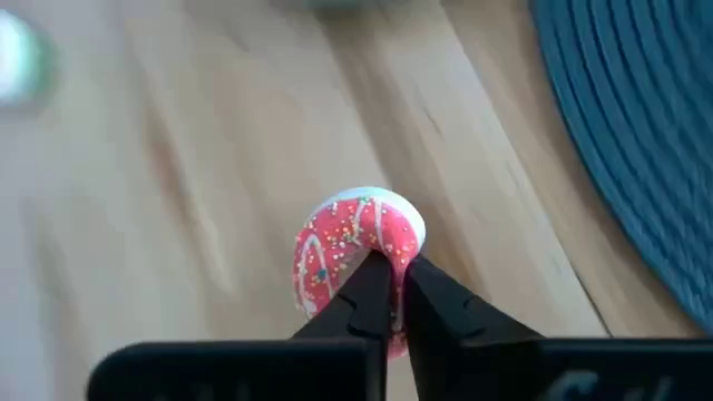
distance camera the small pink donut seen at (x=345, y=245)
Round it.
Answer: 11 cm
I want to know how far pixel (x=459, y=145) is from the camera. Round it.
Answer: 12 cm
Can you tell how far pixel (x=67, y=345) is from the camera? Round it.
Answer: 19 cm
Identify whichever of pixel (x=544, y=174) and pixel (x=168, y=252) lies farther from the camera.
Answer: pixel (x=168, y=252)
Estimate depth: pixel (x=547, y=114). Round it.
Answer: 11 cm
